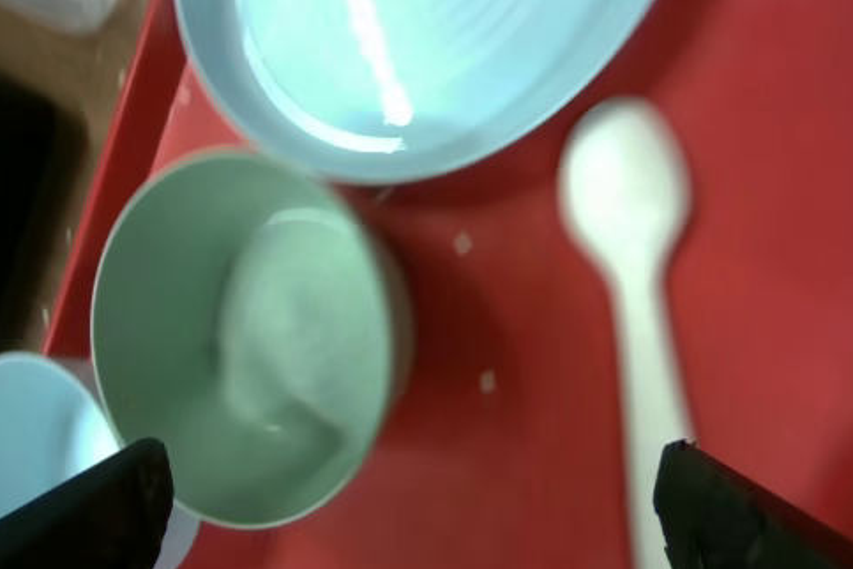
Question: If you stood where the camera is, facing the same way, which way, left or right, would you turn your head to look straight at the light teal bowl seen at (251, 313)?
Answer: left

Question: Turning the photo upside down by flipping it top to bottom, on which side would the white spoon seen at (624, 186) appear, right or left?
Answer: right

